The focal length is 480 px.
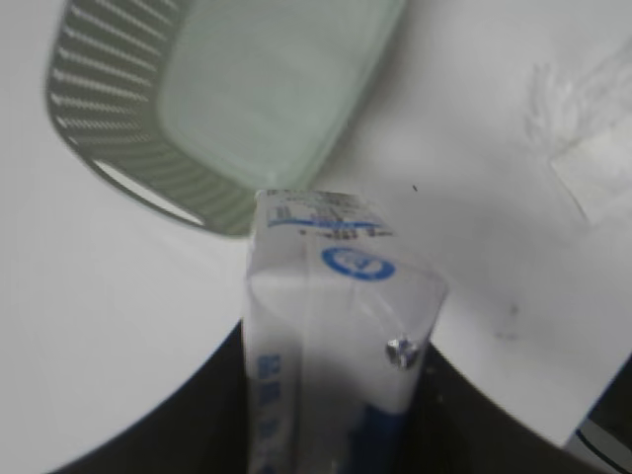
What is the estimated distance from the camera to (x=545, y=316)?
0.327 metres

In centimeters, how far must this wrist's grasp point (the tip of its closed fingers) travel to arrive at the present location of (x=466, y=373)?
24.9

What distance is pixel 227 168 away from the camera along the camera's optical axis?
1.147ft

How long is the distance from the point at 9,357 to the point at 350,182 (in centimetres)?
30.1

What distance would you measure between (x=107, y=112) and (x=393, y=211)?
196 millimetres

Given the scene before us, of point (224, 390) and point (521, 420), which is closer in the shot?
point (224, 390)

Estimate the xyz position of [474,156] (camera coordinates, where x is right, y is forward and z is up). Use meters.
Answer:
(0.104, 0.327, 0.045)

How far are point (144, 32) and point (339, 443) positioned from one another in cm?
29.1

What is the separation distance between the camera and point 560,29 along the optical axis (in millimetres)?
315

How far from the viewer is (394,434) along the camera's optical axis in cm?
9.0

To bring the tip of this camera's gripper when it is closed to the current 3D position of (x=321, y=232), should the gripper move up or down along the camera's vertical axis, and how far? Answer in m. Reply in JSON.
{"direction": "up", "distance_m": 0.030}

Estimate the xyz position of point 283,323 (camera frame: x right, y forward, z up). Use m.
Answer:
(-0.006, 0.085, -0.018)

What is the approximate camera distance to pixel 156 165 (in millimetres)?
330

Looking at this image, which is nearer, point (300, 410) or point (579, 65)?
point (300, 410)

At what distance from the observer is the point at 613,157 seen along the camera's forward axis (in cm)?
30.3

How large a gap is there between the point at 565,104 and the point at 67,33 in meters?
0.297

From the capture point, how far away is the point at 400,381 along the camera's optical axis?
0.285ft

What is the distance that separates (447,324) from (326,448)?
261 mm

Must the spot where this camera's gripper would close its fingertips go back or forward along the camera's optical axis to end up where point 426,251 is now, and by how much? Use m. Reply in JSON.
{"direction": "forward", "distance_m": 0.215}

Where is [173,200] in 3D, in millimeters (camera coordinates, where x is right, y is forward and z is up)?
(-89, 298, 14)

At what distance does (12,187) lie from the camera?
372 millimetres

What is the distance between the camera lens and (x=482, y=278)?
33.1 centimetres

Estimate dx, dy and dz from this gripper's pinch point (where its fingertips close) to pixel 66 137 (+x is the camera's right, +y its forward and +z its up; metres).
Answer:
(-0.142, 0.151, 0.080)

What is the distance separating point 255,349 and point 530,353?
29.6 cm
